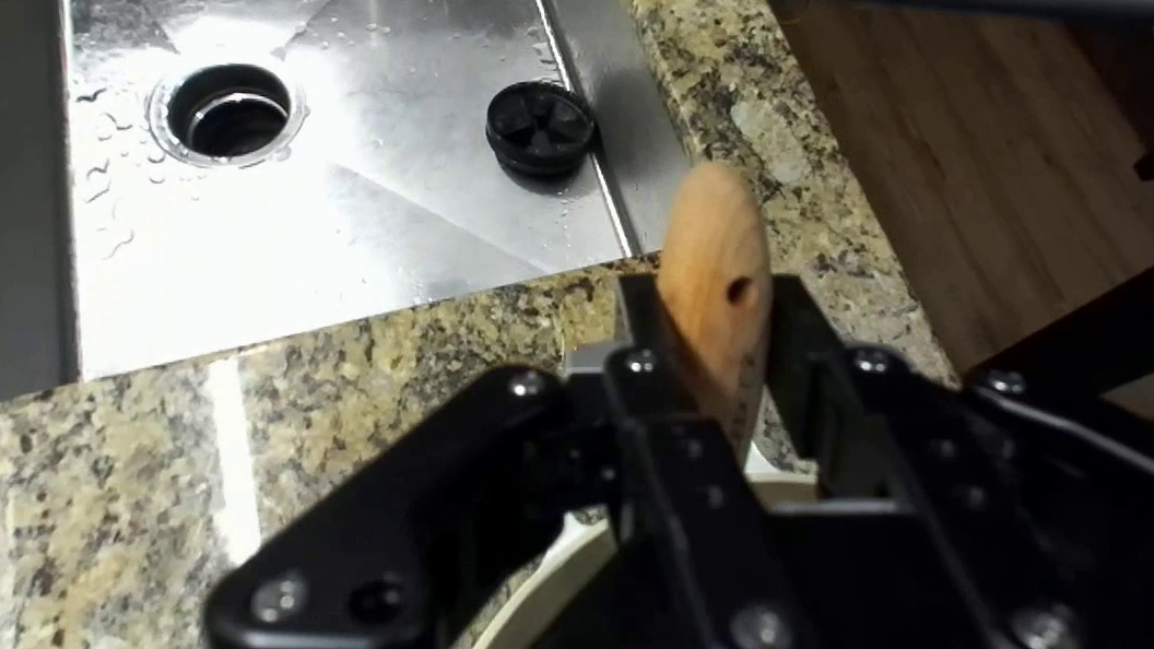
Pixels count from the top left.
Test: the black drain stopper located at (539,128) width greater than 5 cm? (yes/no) Yes
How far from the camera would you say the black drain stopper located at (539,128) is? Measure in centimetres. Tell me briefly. The z-distance from the camera to the black drain stopper located at (539,128) is 62.2 cm.
